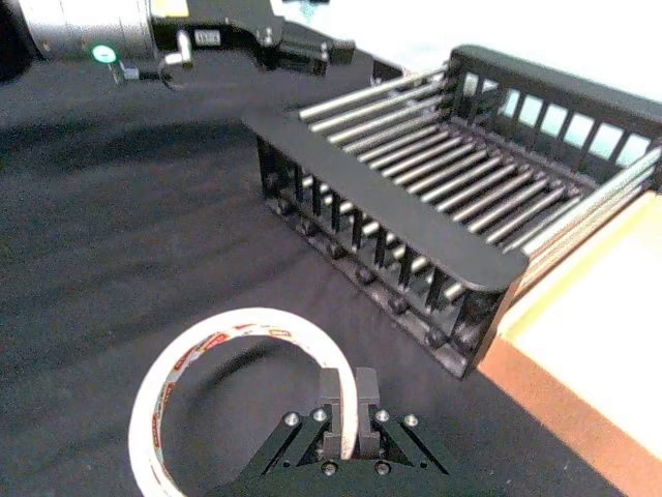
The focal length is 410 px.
Depth estimate for the white tape at (242, 318), please.
19.0 cm
Is the separation between the black box at (383, 197) and the camera under 8.8 cm?
no
Pick the farther one: the spot at (457, 230) or the spot at (524, 132).
the spot at (524, 132)
camera to the spot at (630, 362) distance pls
24.0 cm
How far away from the viewer does the spot at (332, 325) sit?
26.1 cm
Which is nearer to us in this shot, the spot at (453, 310) or the spot at (522, 246)?
the spot at (522, 246)
From this vantage point, how far off is the spot at (371, 191)?
21.9 cm
